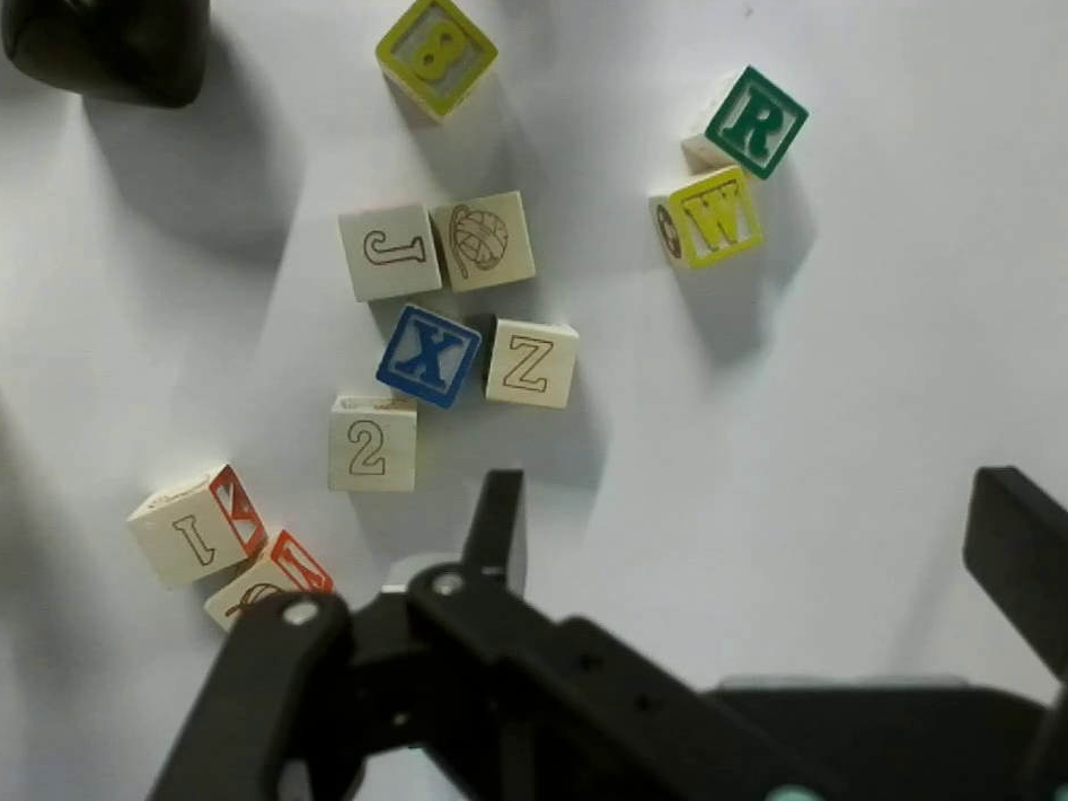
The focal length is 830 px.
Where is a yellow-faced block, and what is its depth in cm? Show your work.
Position in the image: (706, 218)
Opposite edges: (692, 180), (722, 260)
Size in the image = √((722 - 692)² + (260 - 180)²) = 85 px
Actual size ≈ 3.0 cm
Distance from the camera = focal length · actual size / size in the image = 830 · 3.0 / 85 = 29.3 cm
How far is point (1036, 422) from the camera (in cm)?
37.5
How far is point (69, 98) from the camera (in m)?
0.280
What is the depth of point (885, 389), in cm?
35.9
